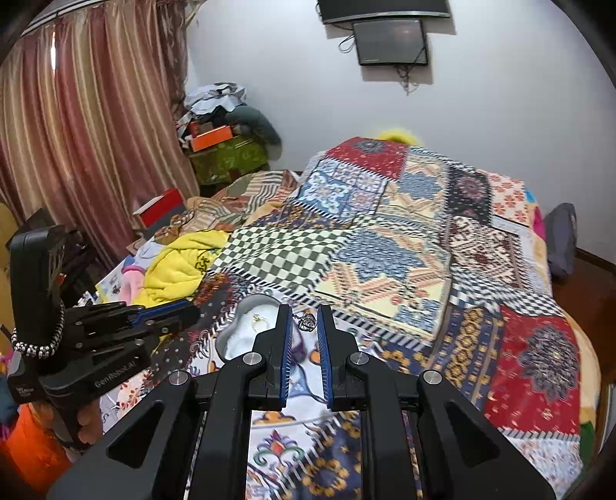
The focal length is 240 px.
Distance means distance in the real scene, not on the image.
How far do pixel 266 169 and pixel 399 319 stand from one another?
6.095ft

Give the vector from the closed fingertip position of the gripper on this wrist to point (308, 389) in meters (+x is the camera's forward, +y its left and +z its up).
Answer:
(0.099, -0.008, -0.110)

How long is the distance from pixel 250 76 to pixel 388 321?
188.0 cm

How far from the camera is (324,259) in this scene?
0.350 m

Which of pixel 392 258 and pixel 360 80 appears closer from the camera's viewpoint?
pixel 392 258

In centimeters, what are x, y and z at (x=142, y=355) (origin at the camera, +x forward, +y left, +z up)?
(11.7, 10.0, -6.4)

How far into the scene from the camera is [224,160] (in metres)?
1.480

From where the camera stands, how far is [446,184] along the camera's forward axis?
0.556 m

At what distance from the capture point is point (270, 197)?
106.8cm

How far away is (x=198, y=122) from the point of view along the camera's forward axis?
139.7cm

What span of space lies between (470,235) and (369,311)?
39.3 centimetres

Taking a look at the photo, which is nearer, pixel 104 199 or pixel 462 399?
pixel 462 399

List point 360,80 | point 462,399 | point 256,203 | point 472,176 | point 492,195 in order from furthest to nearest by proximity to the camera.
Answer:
1. point 360,80
2. point 256,203
3. point 472,176
4. point 492,195
5. point 462,399

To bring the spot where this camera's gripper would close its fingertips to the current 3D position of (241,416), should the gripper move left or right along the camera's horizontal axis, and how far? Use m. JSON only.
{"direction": "left", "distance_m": 0.018}

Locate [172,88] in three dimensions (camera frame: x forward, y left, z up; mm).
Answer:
(1474, 1118, 1451)

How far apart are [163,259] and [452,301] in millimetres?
617

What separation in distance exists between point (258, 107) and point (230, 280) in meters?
1.682

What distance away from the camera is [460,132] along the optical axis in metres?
0.988

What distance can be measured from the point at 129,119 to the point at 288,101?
1235mm

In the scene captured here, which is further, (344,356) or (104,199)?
(104,199)

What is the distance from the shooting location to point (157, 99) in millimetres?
1323

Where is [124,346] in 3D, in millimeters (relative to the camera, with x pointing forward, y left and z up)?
(112, 112, -59)

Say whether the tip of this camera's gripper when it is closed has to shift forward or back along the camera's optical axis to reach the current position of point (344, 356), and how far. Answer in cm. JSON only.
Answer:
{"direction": "back", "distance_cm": 4.7}

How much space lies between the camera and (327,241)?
15.03 inches

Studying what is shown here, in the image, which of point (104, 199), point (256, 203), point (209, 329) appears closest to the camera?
point (209, 329)

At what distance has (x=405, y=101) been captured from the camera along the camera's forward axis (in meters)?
1.053

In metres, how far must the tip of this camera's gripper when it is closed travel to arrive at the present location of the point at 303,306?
0.185
